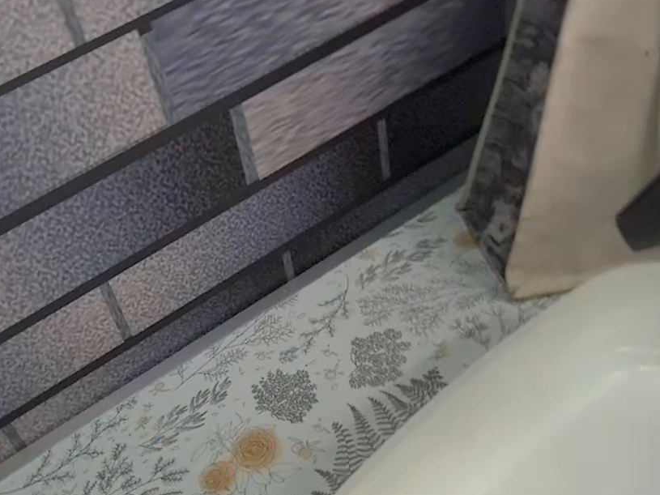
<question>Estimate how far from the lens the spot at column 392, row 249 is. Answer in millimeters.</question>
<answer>approx. 665 mm</answer>
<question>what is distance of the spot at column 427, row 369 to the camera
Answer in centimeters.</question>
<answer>approx. 52.7 cm</answer>
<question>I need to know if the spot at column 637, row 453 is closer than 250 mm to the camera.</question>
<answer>no</answer>
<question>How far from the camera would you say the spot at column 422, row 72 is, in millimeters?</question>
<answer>approx. 686 mm</answer>
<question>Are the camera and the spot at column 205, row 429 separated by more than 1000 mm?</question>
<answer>no</answer>
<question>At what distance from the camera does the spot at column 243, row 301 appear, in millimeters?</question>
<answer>approx. 635 mm</answer>
